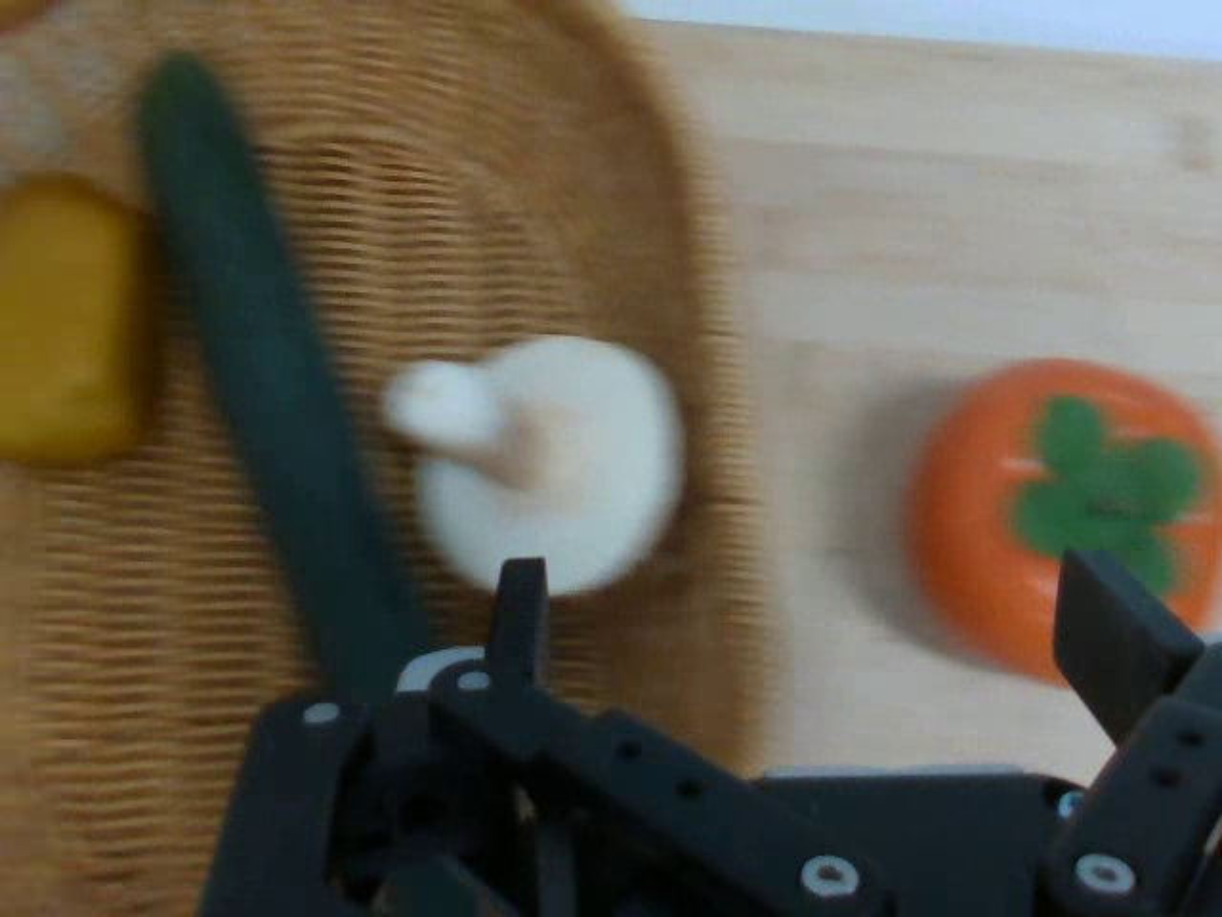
How much is the distance from the cucumber at (268, 419) to the orange persimmon at (1049, 509)?
[A] 0.206 m [B] 0.134 m [C] 0.087 m [D] 0.319 m
Answer: A
distance camera the cucumber at (268, 419)
[A] 0.094 m [B] 0.585 m [C] 0.173 m [D] 0.318 m
Answer: D
Give your best guess for how wide the mushroom at (554, 459) is.
[A] 0.045 m [B] 0.080 m [C] 0.026 m [D] 0.014 m
Answer: B
What's the distance to the mushroom at (554, 459) from the camera position?
[A] 0.072 m [B] 0.650 m [C] 0.149 m [D] 0.312 m
Answer: D
